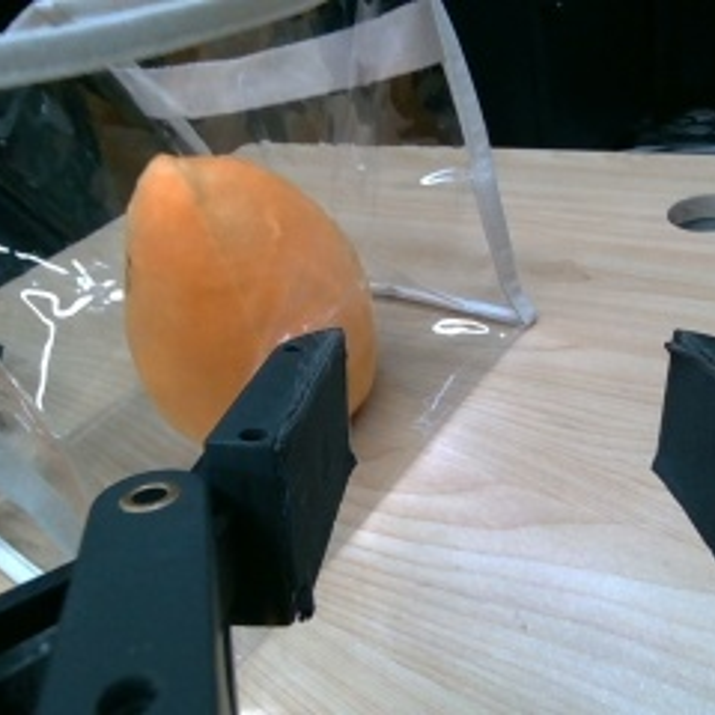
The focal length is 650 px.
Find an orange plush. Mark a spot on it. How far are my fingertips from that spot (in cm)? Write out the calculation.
Where the fingertips would meet: at (505, 394), depth ≈ 11.2 cm
Orange plush: at (248, 278), depth ≈ 25.3 cm
Forward = object depth - fingertip depth = 25.3 - 11.2 = 14.1 cm
Right of the fingertips ≈ -8.9 cm
Down from the fingertips ≈ -3.7 cm
Straight-line distance = √(forward² + right² + down²) = √(14.1² + (-8.9)² + (-3.7)²) = 17.1 cm
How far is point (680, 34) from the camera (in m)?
1.854
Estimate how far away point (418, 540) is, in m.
0.267
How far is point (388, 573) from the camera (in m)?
0.258
